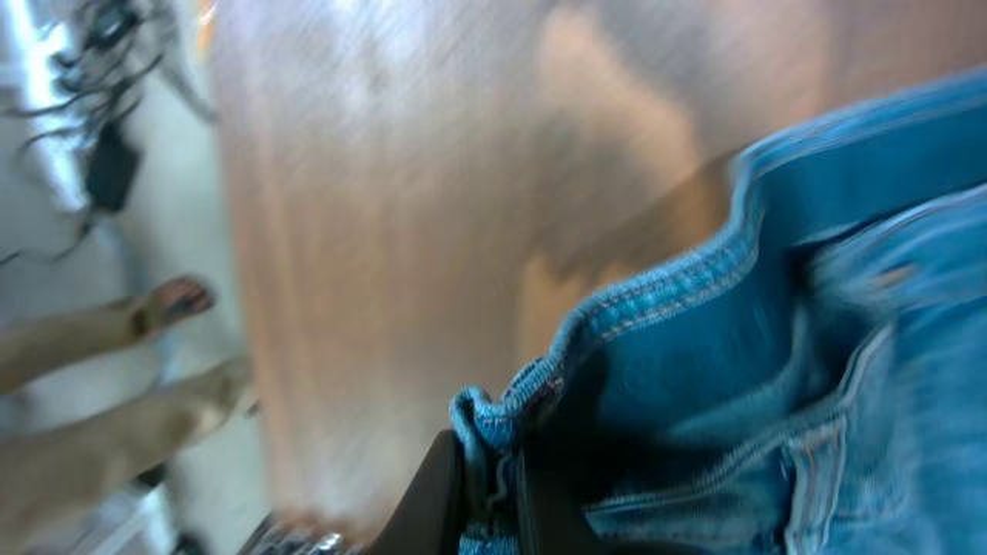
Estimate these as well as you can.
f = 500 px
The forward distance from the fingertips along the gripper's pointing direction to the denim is 88 mm.
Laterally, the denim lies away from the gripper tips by 124 mm right.
